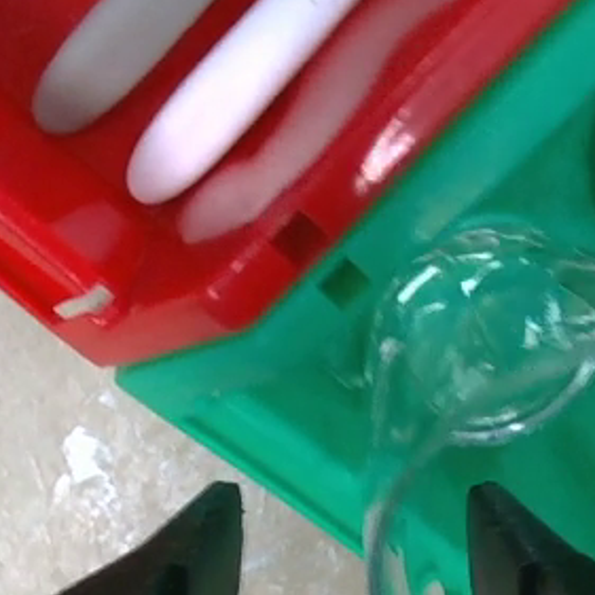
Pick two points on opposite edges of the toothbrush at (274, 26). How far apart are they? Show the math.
Actual size: about 1.3 cm
Endpoints: (253, 7), (308, 57)
Apparent size = sqrt((308 - 253)^2 + (57 - 7)^2) = 74 px
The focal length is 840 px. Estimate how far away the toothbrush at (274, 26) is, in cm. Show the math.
Depth = focal length * actual size / apparent size = 840 * 1.3 / 74 = 14.8 cm
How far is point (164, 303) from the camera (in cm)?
13.9
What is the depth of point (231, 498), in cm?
13.5
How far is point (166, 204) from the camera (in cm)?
18.3
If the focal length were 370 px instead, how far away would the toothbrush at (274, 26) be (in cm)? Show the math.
Depth = focal length * actual size / apparent size = 370 * 1.3 / 74 = 6.5 cm
